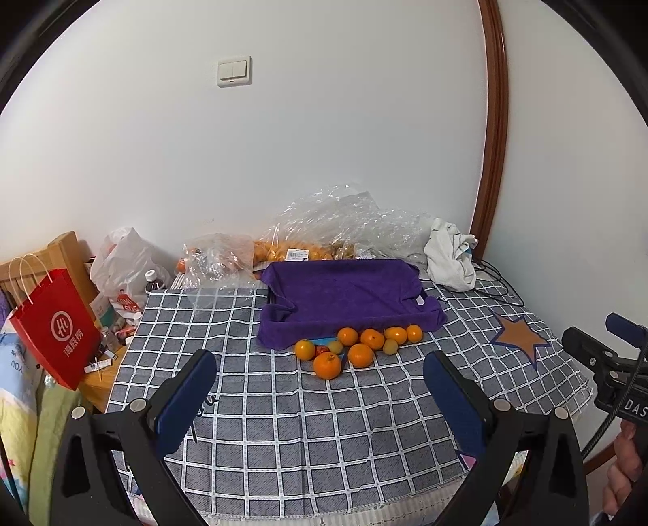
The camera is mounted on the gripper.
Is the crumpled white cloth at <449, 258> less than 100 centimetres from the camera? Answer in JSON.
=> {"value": true}
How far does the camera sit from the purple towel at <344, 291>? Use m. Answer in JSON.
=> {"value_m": 0.548}
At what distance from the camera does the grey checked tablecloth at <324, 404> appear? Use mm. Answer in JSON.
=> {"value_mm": 320}
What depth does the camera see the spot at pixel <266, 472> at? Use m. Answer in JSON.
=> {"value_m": 0.236}
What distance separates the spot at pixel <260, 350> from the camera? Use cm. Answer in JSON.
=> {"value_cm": 40.1}
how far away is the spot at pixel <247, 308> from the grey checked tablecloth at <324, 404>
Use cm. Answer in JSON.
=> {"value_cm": 25.3}
